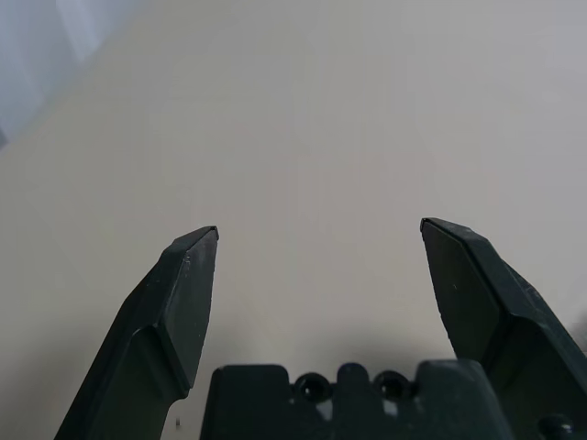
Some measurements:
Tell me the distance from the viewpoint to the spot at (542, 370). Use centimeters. Its depth is about 7.1 cm.
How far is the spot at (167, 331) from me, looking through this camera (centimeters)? Roughly 7.9 cm from the viewpoint.
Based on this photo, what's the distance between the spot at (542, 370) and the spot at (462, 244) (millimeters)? Roughly 36 mm in a straight line.
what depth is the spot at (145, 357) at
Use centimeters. About 7.8 cm from the camera.
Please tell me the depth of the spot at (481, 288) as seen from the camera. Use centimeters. Roughly 8.6 cm from the viewpoint.
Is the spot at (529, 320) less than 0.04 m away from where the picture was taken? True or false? False
